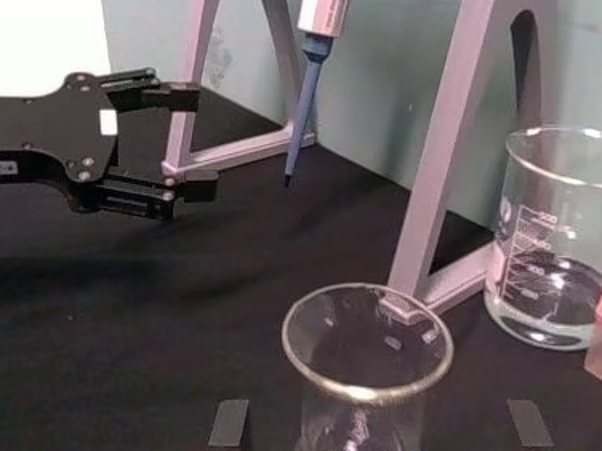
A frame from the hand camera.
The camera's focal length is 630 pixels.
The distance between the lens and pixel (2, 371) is 363 mm.
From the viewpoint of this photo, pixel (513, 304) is 384 mm away.
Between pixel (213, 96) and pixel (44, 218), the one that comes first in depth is pixel (44, 218).
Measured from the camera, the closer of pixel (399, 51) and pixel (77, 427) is pixel (77, 427).
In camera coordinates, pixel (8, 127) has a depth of 337 mm.
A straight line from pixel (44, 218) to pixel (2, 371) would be 179 mm long.
